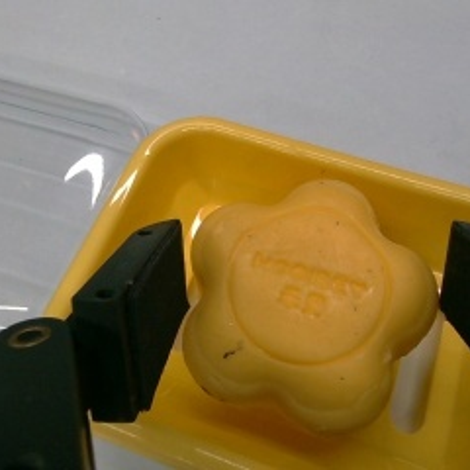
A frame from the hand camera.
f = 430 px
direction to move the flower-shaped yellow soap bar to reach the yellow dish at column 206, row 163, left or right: left
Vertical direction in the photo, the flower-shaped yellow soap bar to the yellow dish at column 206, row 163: up.
